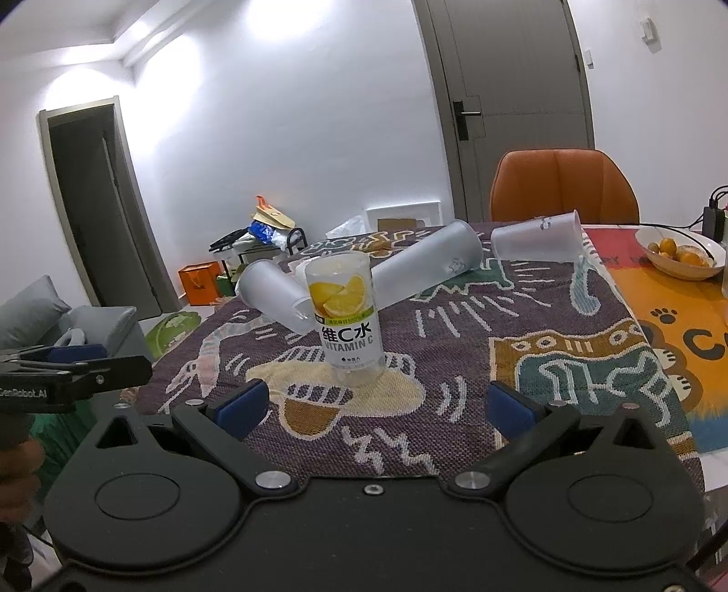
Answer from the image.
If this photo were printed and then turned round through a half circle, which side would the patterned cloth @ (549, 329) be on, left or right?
left
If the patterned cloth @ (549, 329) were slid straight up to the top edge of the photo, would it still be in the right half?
yes
